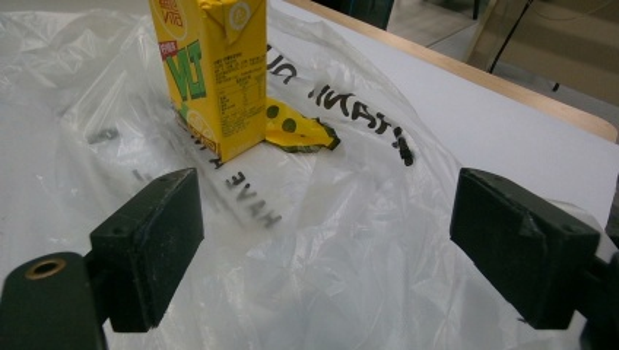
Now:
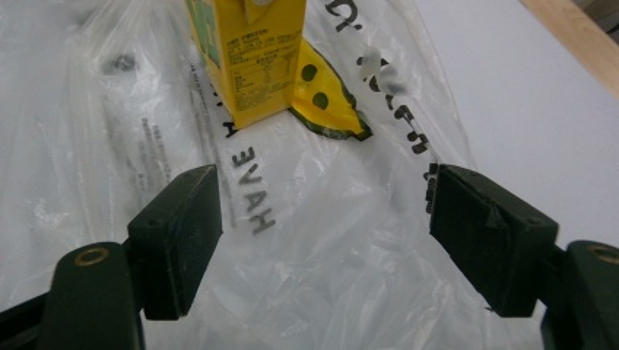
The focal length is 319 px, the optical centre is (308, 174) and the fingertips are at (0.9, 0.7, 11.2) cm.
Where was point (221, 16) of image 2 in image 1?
[209, 39]
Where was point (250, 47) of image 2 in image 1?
[230, 67]
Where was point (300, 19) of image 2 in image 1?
[263, 44]
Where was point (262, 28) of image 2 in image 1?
[237, 51]
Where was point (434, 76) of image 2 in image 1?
[377, 80]
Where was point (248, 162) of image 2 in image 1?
[241, 183]
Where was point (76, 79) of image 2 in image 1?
[66, 147]
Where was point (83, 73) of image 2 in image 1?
[74, 143]
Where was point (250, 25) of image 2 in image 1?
[230, 47]
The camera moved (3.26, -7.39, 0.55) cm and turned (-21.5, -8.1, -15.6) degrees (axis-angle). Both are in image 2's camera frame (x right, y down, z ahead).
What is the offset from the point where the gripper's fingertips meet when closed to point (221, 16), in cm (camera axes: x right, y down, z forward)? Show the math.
In image 1: (209, 39)
Lens distortion: small
Without the rotation = (209, 39) rotated by (21.5, 8.1, 15.6) degrees = (304, -154)
Parallax in y = -154 − 16 = -170 px
Pixels from centre = -154 − 174 = -328 px
Depth = (focal length × move down − pixels from centre × move ahead) / parallax = (319 × (-7.39) − (-328) × 0.55) / (-170) = (-2357.41 − (-180.4)) / (-170) = -2177.01 / (-170) = 12.8 cm
Right of the camera = (x − centre x) × depth / focal length = (221 − 308) × 12.8 / 319 = -3.5 cm
Down from the camera = (y − centre y) × depth / focal length = (16 − 174) × 12.8 / 319 = -6.3 cm
Offset = (right, down, depth) − fingertips = (-3.5, -6.3, 12.8) − (0.9, 0.7, 11.2) = (-4.4, -7.0, 1.6) cm
Between the fingers? no
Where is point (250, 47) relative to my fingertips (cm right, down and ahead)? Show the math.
In image 1: (230, 67)
Lens distortion: small
Without the rotation = (230, 67) rotated by (21.5, 8.1, 15.6) degrees = (320, -105)
Parallax in y = -105 − 47 = -152 px
Pixels from centre = -105 − 174 = -279 px
Depth = (focal length × move down − pixels from centre × move ahead) / parallax = (319 × (-7.39) − (-279) × 0.55) / (-152) = (-2357.41 − (-153.45)) / (-152) = -2203.96 / (-152) = 14.5 cm
Right of the camera = (x − centre x) × depth / focal length = (250 − 308) × 14.5 / 319 = -2.6 cm
Down from the camera = (y − centre y) × depth / focal length = (47 − 174) × 14.5 / 319 = -5.8 cm
Offset = (right, down, depth) − fingertips = (-2.6, -5.8, 14.5) − (0.9, 0.7, 11.2) = (-3.5, -6.5, 3.3) cm
Between the fingers? no
